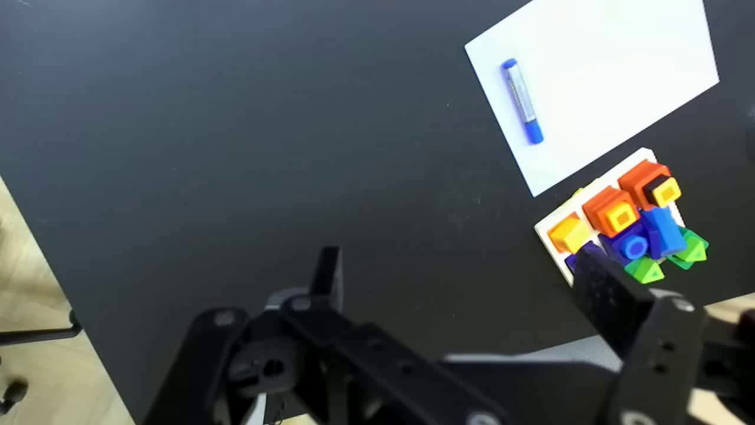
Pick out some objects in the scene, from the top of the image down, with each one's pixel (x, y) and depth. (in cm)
white paper sheet: [597, 74]; 62.3 cm
blue marker: [514, 77]; 58.3 cm
orange toy block: [634, 181]; 66.2 cm
yellow toy block: [669, 191]; 64.5 cm
orange toy block: [612, 210]; 65.0 cm
colorful shape sorter toy: [630, 215]; 65.5 cm
yellow toy block: [621, 215]; 65.4 cm
yellow toy block: [571, 233]; 67.1 cm
blue toy block: [665, 238]; 66.1 cm
blue toy block: [630, 244]; 67.4 cm
green toy block: [697, 247]; 70.5 cm
black office chair: [17, 389]; 160.7 cm

